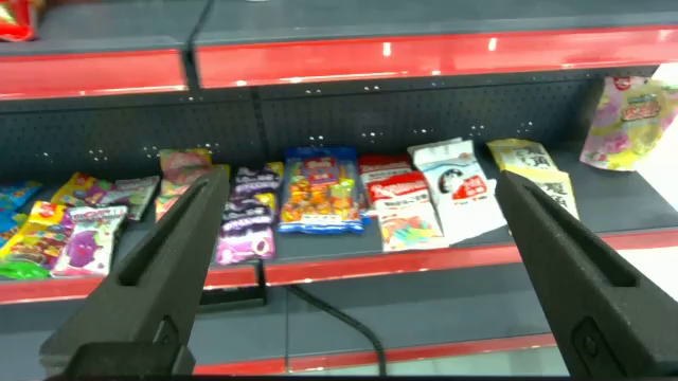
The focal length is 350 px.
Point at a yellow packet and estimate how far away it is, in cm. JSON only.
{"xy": [519, 153], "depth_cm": 82.6}
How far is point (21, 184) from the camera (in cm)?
78.7
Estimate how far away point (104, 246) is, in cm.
65.4
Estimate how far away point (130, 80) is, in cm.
35.5
